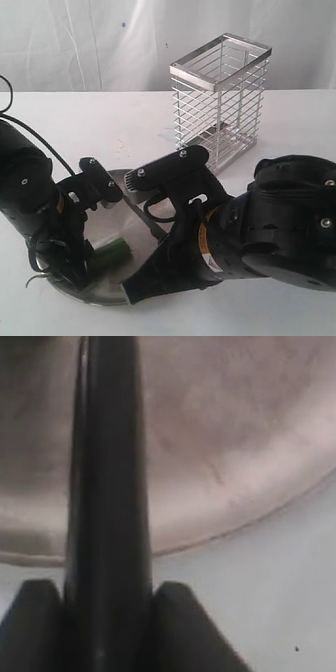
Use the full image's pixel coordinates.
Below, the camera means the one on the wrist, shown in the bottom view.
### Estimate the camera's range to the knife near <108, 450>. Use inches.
4.7 inches.

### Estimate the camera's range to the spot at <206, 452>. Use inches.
9.7 inches.

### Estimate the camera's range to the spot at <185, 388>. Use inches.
9.9 inches.

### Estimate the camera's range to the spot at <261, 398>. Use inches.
10.0 inches.

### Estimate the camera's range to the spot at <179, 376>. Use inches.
9.9 inches.

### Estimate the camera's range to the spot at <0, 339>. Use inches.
9.8 inches.

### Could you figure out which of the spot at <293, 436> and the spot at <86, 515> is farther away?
The spot at <293, 436>.

